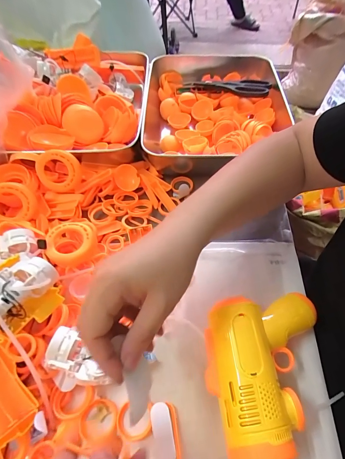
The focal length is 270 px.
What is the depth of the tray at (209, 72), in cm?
49.8
